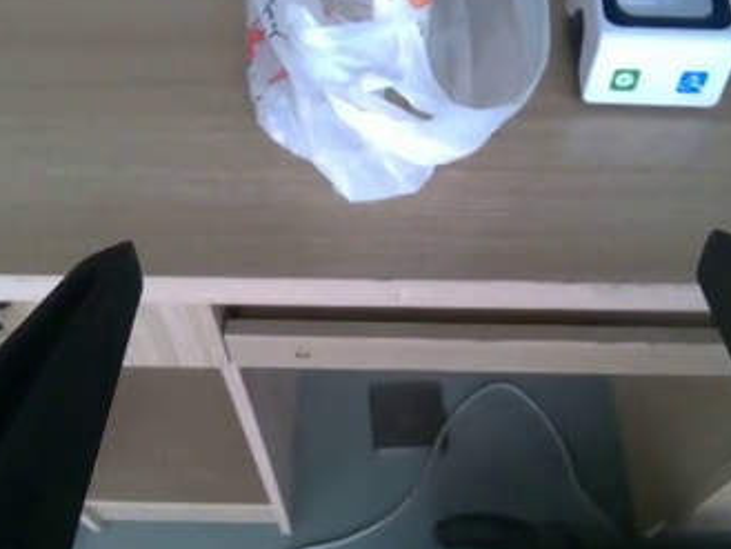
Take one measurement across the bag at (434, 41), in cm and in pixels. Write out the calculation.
Actual size ≈ 20.4 cm
Opposite edges: (249, 41), (547, 41)
Size in the image = 547 - 249 = 298 px
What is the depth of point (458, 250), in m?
0.45
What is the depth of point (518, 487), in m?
1.09
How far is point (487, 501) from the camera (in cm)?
108.3
